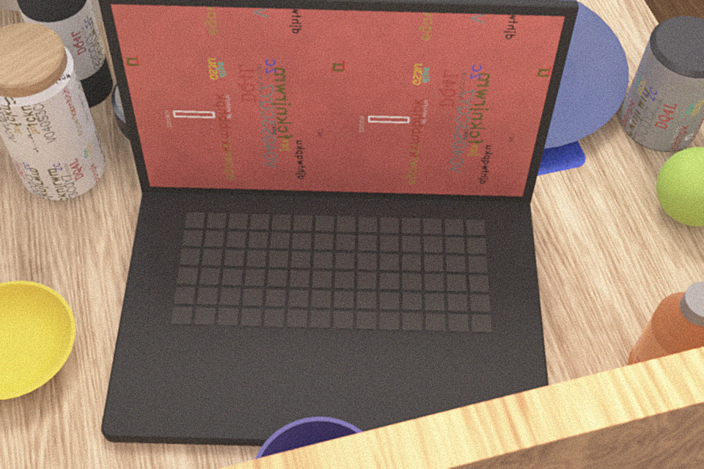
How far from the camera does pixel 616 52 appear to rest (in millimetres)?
944

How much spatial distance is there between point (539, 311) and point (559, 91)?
0.836 ft

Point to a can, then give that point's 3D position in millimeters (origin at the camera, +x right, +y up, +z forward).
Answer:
[668,87], at (277, 129, 826)

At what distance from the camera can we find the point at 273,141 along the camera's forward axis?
79.4 centimetres

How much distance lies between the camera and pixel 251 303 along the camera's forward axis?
2.576 feet

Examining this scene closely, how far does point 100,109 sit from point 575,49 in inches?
18.80

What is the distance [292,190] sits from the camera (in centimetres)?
84.2

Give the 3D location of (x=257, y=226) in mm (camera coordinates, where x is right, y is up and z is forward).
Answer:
(-83, 7, 828)

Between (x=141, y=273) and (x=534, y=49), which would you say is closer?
(x=534, y=49)

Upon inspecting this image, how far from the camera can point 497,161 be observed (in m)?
0.807

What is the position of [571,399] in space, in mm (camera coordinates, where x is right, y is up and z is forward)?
(80, -60, 342)

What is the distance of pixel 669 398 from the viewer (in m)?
0.343

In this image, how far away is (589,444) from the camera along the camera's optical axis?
34.9cm

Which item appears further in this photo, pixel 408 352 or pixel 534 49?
pixel 408 352

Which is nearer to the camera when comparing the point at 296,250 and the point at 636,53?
the point at 296,250

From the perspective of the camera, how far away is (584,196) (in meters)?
0.867

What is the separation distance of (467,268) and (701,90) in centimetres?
25.7

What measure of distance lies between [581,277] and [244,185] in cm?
30.6
